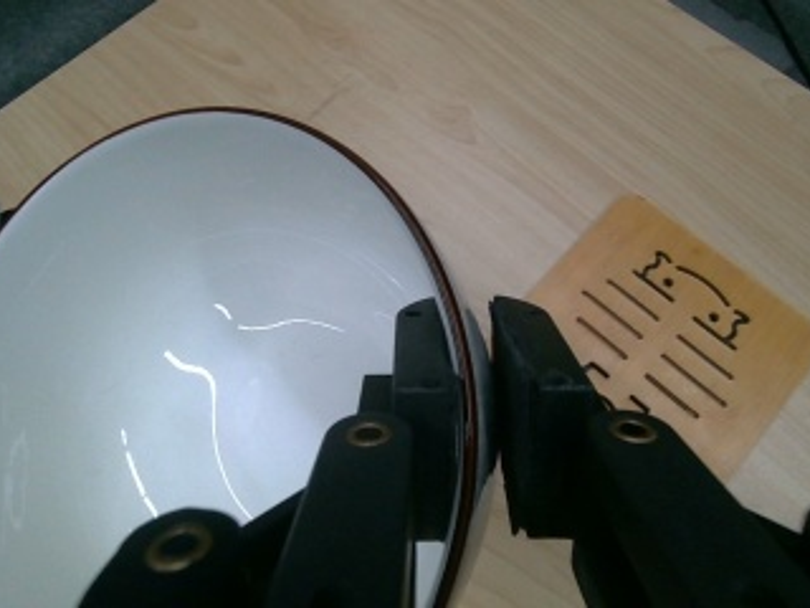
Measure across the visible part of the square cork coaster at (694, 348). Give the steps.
Real size ≈ 14.4 cm
Opposite edges: (564, 255), (779, 411)
Apparent size = √((779 − 564)² + (411 − 255)²) = 266 px
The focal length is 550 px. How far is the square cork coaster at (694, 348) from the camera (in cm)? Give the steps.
Distance from the camera = focal length × real size / apparent size = 550 × 14.4 / 266 = 29.8 cm
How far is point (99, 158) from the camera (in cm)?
13.4
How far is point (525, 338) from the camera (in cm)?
8.9
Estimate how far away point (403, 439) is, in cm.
6.8
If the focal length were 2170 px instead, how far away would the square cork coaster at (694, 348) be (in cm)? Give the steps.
Distance from the camera = focal length × real size / apparent size = 2170 × 14.4 / 266 = 117.5 cm
